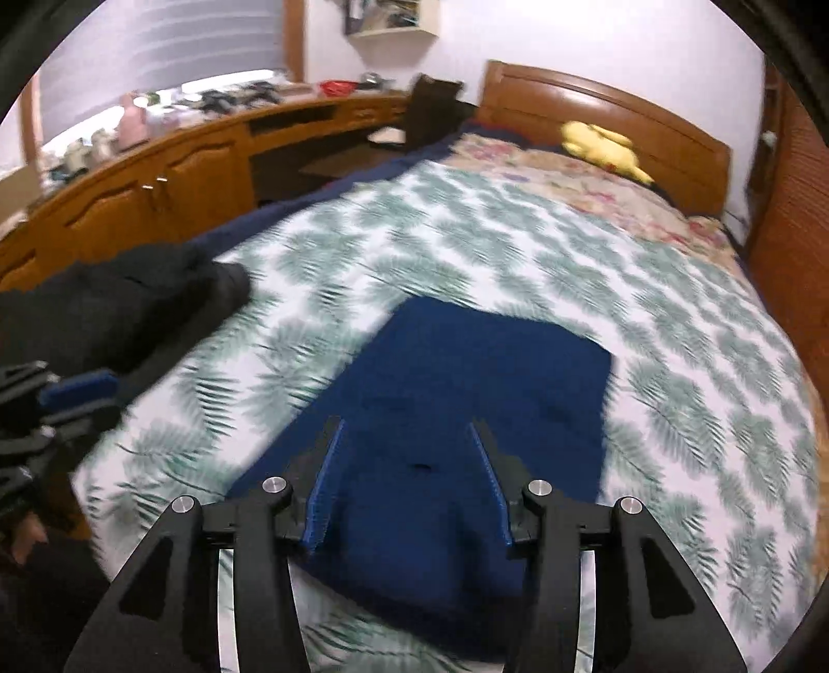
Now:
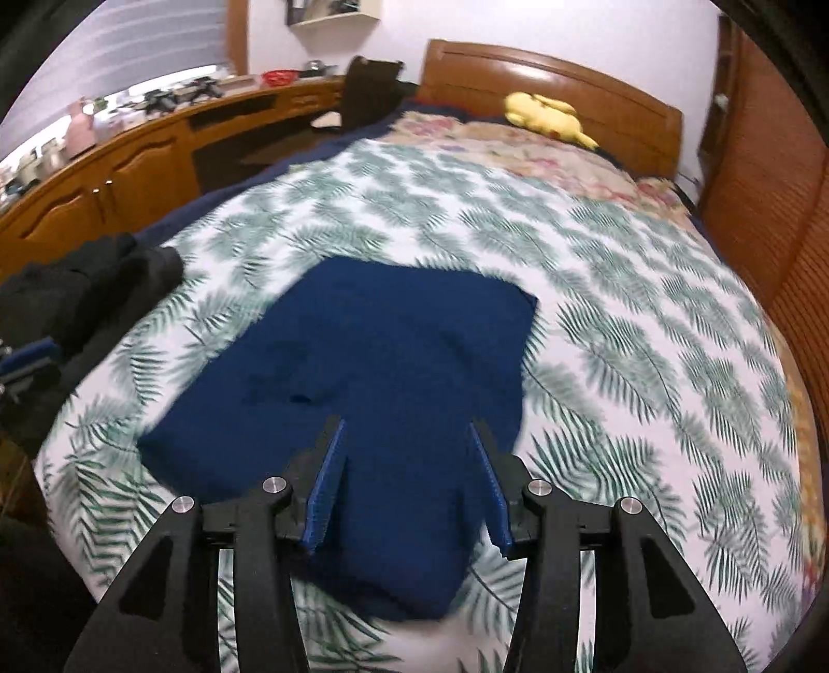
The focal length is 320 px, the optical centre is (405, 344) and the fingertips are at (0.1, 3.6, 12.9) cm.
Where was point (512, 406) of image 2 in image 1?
[592, 465]
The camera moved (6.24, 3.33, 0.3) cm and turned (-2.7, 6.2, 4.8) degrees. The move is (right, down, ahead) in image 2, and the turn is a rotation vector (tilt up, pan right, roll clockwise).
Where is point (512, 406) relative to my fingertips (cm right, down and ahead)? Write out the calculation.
In image 1: (592, 465)
Lens distortion: too large to triangulate
Depth: about 27.5 cm
Right of the camera: about 9.8 cm
Down from the camera: about 5.7 cm
From the fingertips = (right, down, depth) - fingertips = (9.8, 5.7, 27.5) - (0.1, 3.6, 12.9) = (9.7, 2.1, 14.6) cm
Between the fingers? no
